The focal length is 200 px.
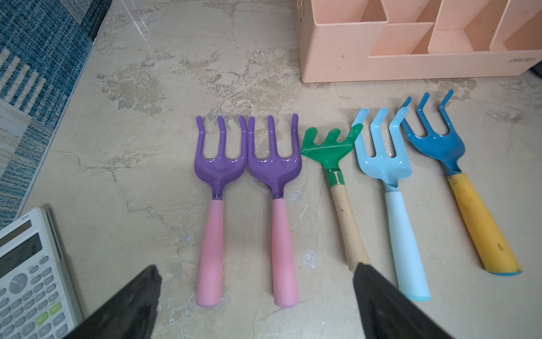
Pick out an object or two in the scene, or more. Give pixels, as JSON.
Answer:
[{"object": "calculator", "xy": [21, 267]}]

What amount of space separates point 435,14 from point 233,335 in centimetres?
42.8

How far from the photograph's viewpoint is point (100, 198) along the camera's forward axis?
25.5 centimetres

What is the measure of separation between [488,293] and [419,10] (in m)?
0.330

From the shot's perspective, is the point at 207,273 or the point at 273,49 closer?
the point at 207,273

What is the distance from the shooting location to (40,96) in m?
0.321

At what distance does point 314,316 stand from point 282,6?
1.547 ft

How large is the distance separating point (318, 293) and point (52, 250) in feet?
1.009

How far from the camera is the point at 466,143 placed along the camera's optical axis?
0.924 ft

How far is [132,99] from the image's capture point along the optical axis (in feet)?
1.017

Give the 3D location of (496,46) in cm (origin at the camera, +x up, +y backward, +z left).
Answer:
(16.0, -28.7, -31.2)

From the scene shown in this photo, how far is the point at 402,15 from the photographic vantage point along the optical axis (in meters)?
0.281

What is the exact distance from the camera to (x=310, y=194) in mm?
260

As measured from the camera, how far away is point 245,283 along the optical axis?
8.86 inches

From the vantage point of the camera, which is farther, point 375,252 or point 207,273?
point 375,252

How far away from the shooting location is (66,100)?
1.195 ft

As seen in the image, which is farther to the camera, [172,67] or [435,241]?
[172,67]

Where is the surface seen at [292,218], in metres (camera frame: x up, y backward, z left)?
(-0.056, -0.250, -0.026)
